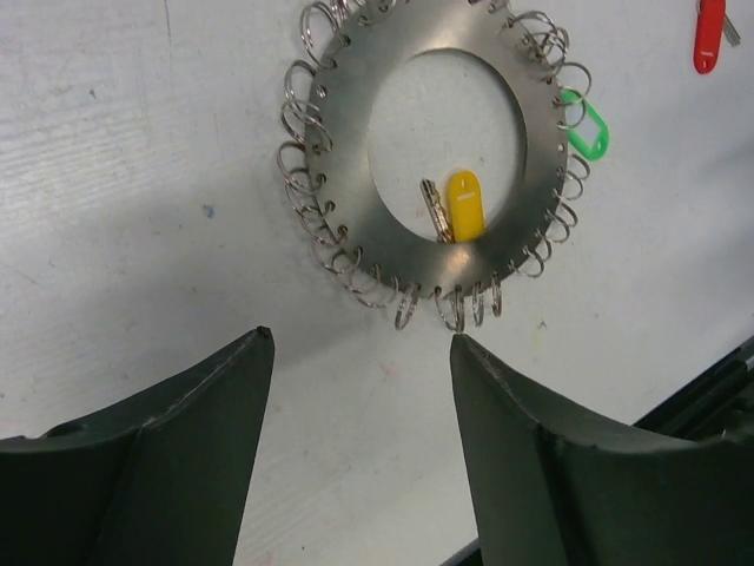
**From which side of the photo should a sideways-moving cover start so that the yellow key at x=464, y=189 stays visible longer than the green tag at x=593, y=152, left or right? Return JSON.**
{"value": "right"}

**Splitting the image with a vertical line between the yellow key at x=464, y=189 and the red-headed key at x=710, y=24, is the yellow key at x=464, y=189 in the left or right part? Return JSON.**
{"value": "left"}

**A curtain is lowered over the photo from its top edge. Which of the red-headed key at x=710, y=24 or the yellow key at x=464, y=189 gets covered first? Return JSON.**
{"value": "the red-headed key"}

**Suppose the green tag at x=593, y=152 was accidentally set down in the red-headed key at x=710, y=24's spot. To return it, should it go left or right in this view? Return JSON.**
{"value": "left"}

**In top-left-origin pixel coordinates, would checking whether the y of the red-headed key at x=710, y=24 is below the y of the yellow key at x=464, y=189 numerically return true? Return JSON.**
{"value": "yes"}

